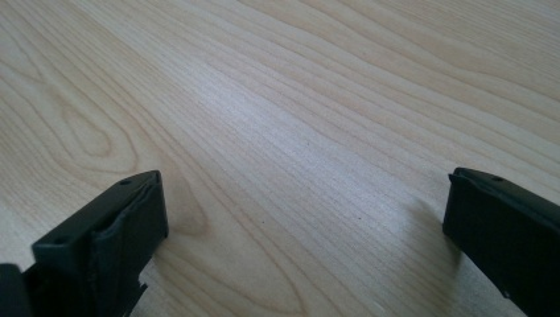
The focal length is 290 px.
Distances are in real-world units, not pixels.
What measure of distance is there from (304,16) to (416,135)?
0.081 m

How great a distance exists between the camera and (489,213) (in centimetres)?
6.8

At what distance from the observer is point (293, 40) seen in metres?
0.136

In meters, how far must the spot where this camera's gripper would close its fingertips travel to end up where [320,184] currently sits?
0.011

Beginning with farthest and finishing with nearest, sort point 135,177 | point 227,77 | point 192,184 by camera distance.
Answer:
point 227,77, point 192,184, point 135,177

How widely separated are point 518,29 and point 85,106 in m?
0.202

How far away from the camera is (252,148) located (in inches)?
4.34

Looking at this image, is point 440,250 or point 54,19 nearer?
point 440,250

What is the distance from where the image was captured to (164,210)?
8.4 cm

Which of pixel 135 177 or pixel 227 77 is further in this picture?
pixel 227 77

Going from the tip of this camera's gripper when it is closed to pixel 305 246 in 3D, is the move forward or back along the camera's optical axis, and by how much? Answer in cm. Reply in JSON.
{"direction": "back", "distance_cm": 1.8}

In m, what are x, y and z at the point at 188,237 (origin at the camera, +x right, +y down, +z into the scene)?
(-0.030, 0.026, 0.096)

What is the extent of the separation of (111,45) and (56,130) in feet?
0.158

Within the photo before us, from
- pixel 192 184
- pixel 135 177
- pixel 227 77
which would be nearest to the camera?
pixel 135 177

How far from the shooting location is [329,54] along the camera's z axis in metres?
0.132

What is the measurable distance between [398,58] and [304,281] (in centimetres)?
10.4

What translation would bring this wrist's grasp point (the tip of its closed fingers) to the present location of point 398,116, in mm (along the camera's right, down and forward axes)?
(39, -23, 4)

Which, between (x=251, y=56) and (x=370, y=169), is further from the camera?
(x=251, y=56)

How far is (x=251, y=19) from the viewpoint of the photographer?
5.62 inches

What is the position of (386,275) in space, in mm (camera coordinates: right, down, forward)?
(34, 37, 90)

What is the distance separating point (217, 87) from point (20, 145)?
79 millimetres

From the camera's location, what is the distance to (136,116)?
117mm

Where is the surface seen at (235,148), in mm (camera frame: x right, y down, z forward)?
(-17, -4, 110)

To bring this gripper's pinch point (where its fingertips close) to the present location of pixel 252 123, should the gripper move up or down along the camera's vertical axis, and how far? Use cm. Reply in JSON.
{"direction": "up", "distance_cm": 2.0}

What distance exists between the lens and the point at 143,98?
12.1 centimetres

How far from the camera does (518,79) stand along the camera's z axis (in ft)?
0.410

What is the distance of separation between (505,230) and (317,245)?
50mm
